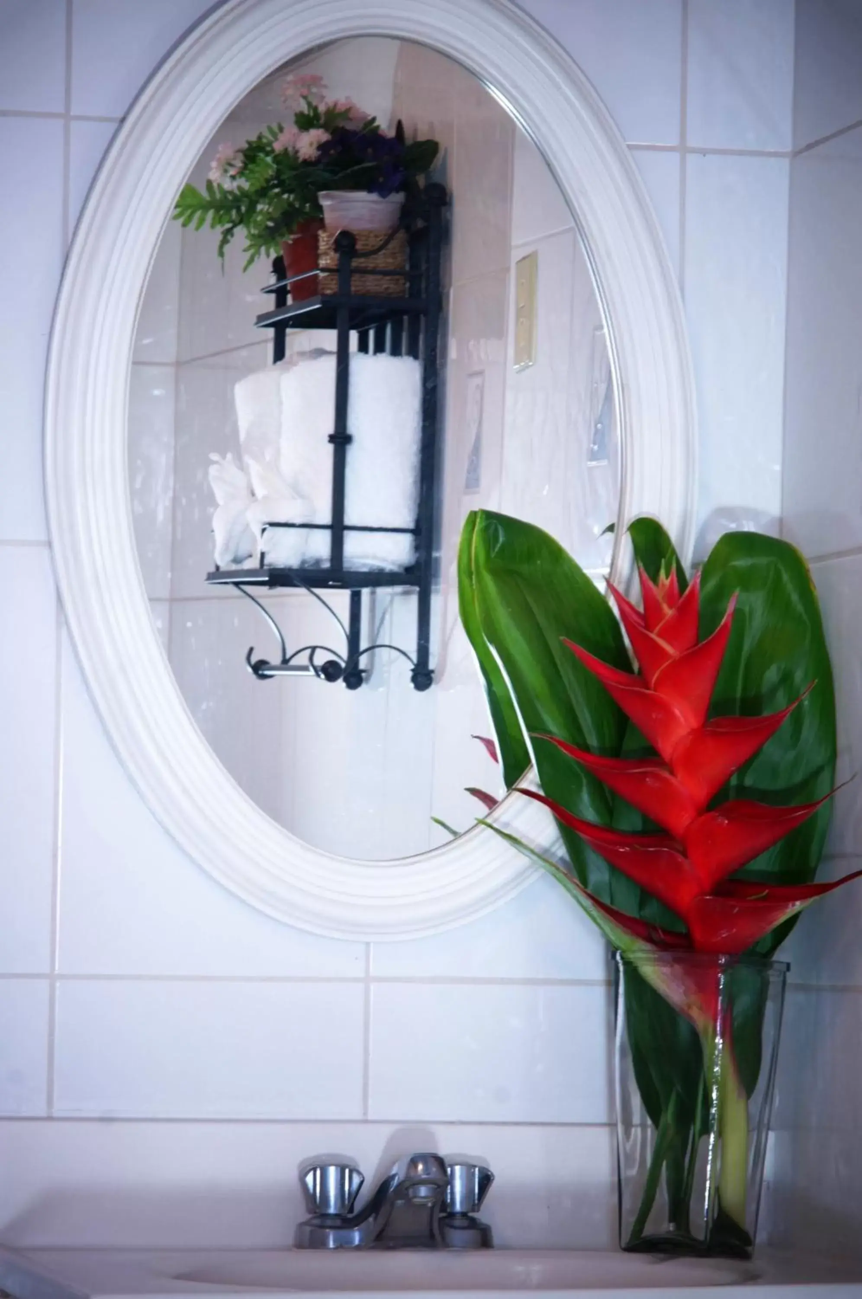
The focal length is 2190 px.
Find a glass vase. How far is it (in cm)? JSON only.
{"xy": [693, 1098], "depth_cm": 178.0}
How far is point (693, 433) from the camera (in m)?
1.97
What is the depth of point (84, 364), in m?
1.90
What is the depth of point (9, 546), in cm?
190.1
